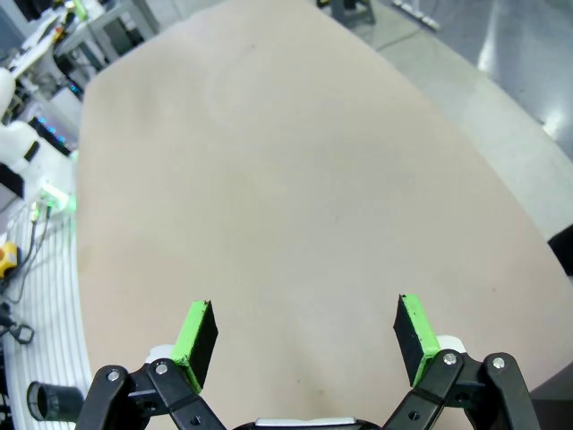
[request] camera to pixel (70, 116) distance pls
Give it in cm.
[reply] 192.0cm or so.
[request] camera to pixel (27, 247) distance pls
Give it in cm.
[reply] 70.2cm or so.
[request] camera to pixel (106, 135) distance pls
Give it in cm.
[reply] 58.2cm or so.
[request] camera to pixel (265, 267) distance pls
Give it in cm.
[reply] 37.3cm or so.
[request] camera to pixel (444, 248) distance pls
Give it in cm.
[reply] 33.0cm or so.
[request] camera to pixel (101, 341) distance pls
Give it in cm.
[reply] 38.1cm or so.
